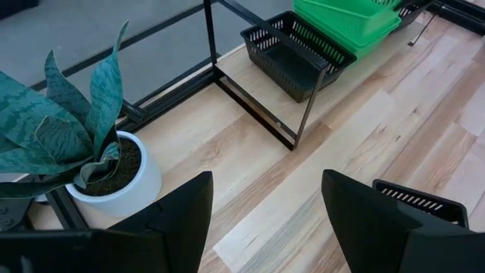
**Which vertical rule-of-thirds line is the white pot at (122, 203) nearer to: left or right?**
Left.

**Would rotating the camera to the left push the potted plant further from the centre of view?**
No.

